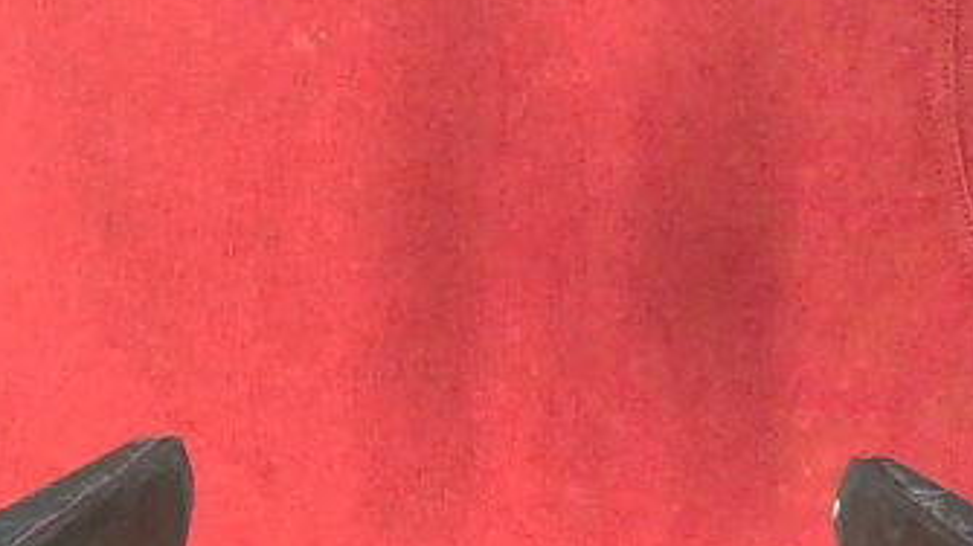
[request] Find the distance between the red cloth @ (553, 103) and the camera.
(A) 480 millimeters (B) 238 millimeters
[reply] (B) 238 millimeters
[request] How far to the left or right of where the gripper is pointing is the red cloth? (Unit: mm)
[reply] Right 8 millimeters.
